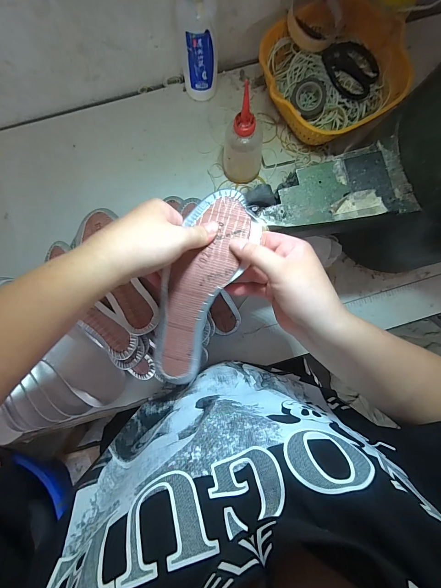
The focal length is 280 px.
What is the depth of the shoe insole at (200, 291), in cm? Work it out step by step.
Edge pixels: (239, 192), (156, 372)
Actual size ≈ 22.0 cm
Size in pixels = sqrt((239 - 156)^2 + (372 - 192)^2) = 198 px
Depth = focal length * actual size / size in pixels = 280 * 22.0 / 198 = 31.1 cm
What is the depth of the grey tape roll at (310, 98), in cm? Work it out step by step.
Edge pixels: (309, 76), (309, 121)
Actual size ≈ 7.2 cm
Size in pixels = 121 - 76 = 45 px
Depth = focal length * actual size / size in pixels = 280 * 7.2 / 45 = 44.8 cm
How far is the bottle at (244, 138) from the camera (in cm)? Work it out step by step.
Edge pixels: (245, 80), (240, 184)
Actual size ≈ 15.6 cm
Size in pixels = sqrt((245 - 240)^2 + (184 - 80)^2) = 104 px
Depth = focal length * actual size / size in pixels = 280 * 15.6 / 104 = 42.0 cm
